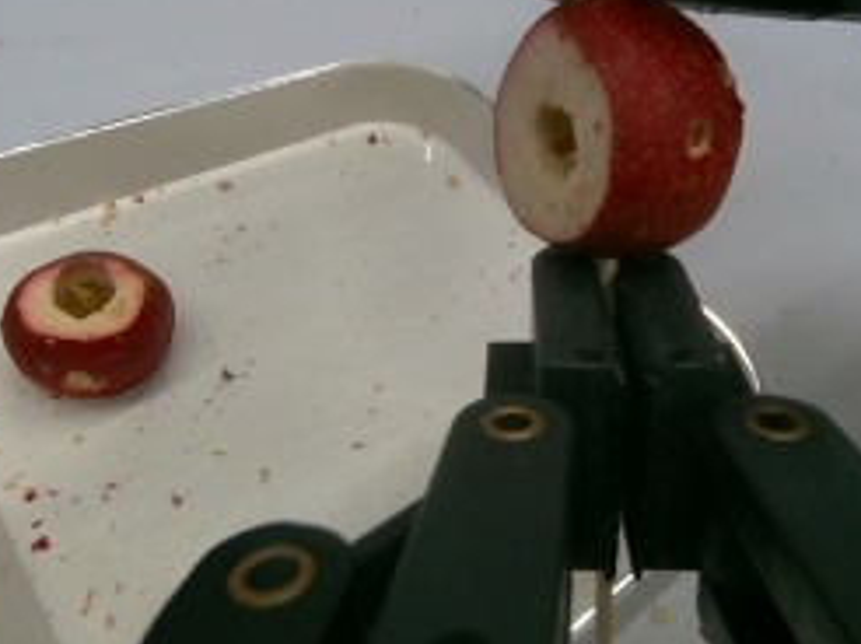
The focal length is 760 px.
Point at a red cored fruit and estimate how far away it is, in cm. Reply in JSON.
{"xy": [92, 309], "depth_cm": 14.4}
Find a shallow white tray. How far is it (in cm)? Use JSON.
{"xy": [295, 194], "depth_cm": 19.8}
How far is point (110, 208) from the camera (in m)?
0.181
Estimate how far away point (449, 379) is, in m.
0.172
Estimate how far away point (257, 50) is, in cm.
23.8
